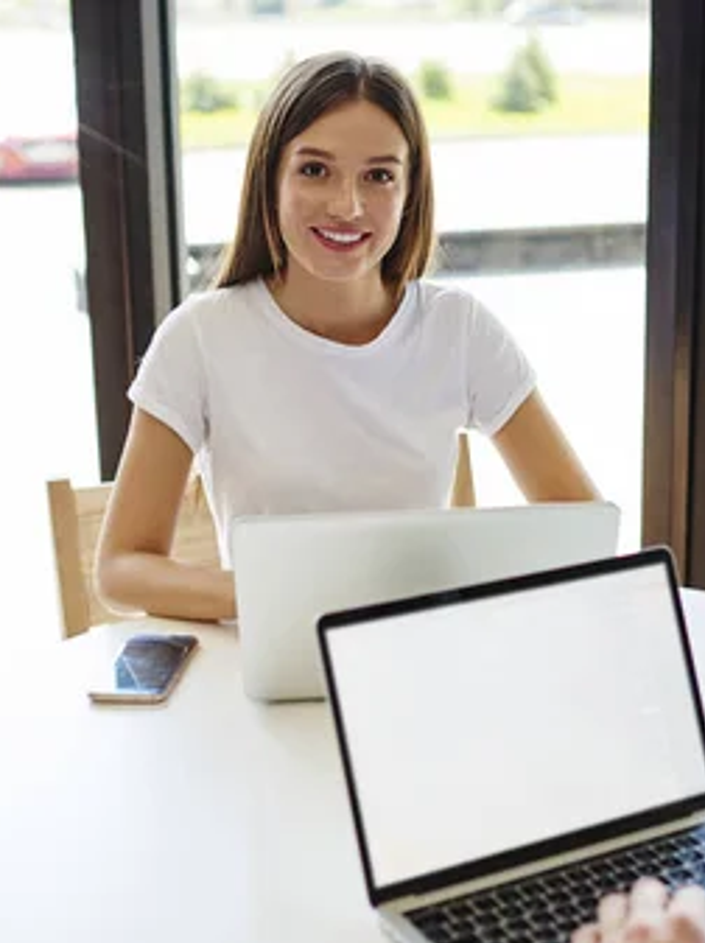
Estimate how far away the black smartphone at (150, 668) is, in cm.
178.2
